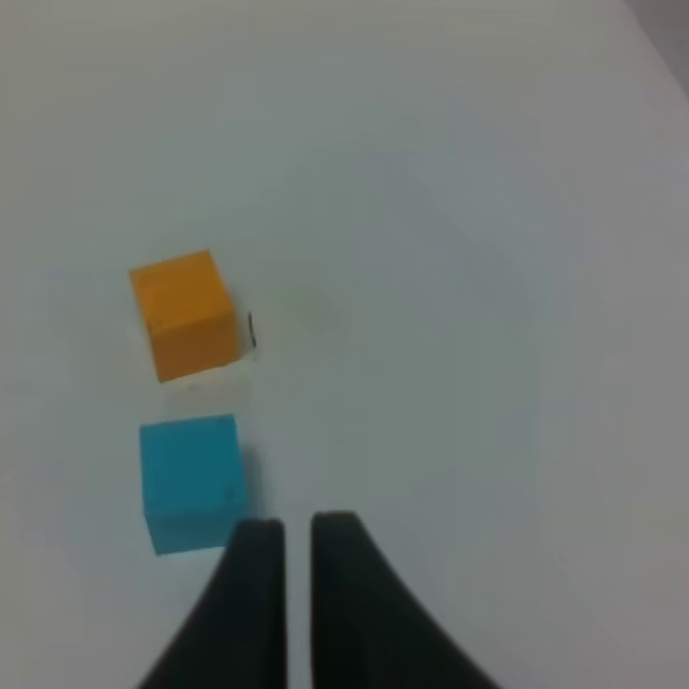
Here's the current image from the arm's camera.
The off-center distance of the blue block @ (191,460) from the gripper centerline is 2.3 centimeters to the left.
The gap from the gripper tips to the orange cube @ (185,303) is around 28.8 centimeters.
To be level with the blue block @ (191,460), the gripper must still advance 21.2 centimeters.
